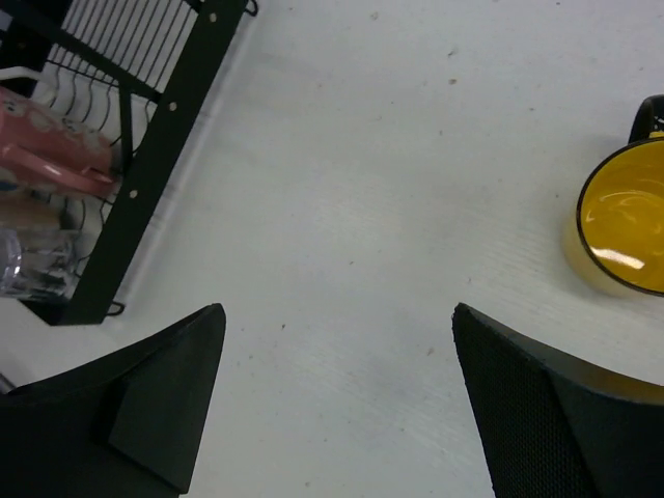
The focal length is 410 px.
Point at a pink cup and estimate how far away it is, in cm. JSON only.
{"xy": [57, 156], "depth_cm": 39.3}
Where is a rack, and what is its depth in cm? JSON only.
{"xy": [156, 135], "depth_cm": 39.1}
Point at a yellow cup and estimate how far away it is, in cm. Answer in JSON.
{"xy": [623, 227], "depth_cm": 29.1}
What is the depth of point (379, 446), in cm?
33.6
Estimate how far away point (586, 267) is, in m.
0.257
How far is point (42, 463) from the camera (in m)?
0.060
